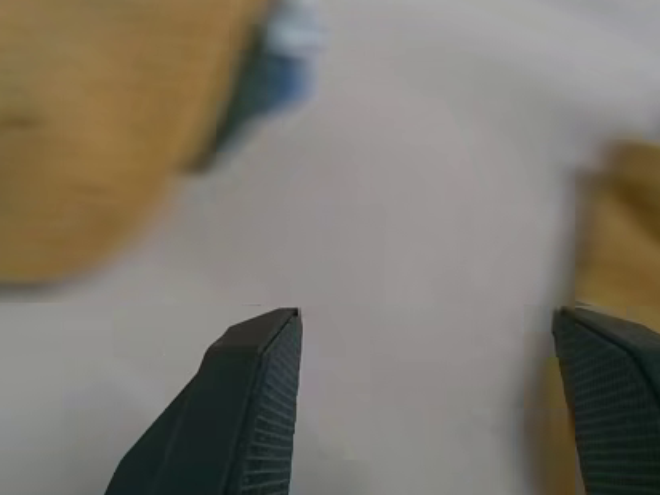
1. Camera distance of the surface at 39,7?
6.7 inches.
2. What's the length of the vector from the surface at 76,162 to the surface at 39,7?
2.2 inches.
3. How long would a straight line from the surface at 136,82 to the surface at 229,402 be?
4.3 inches.
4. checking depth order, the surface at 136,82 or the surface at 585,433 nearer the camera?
The surface at 585,433.
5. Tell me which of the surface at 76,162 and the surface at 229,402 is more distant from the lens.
The surface at 76,162.
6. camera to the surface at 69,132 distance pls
5.7 inches.
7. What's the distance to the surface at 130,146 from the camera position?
6.0 inches.
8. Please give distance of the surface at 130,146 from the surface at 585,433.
4.6 inches.
